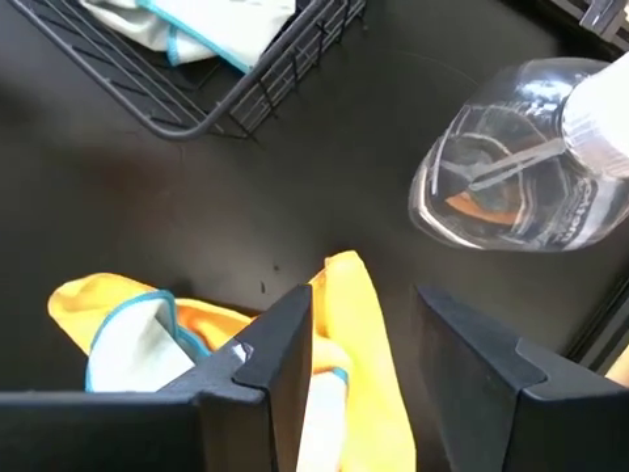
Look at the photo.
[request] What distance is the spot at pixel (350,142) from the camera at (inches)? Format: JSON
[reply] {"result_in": 13.1}
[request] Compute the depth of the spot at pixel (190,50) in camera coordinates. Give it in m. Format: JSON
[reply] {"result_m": 0.319}
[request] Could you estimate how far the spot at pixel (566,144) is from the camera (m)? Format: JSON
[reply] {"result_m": 0.131}
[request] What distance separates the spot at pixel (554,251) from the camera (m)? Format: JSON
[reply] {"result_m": 0.182}
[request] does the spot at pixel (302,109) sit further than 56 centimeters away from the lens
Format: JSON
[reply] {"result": false}
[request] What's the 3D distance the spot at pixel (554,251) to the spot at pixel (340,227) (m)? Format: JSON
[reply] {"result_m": 0.173}
